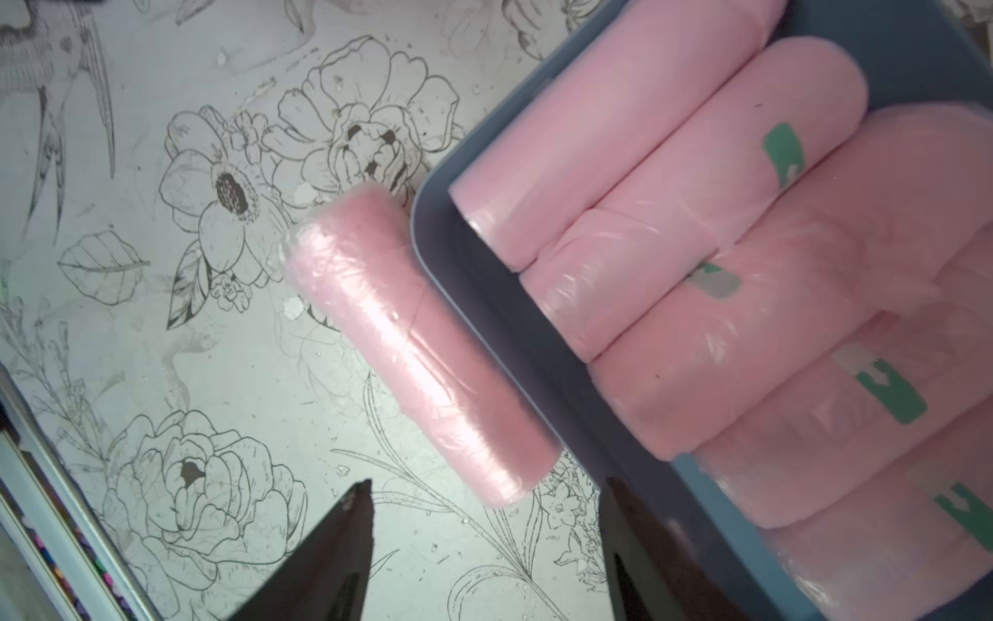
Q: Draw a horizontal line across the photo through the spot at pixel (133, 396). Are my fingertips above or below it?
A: below
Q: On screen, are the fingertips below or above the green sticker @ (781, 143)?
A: below
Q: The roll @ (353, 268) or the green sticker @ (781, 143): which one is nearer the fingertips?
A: roll
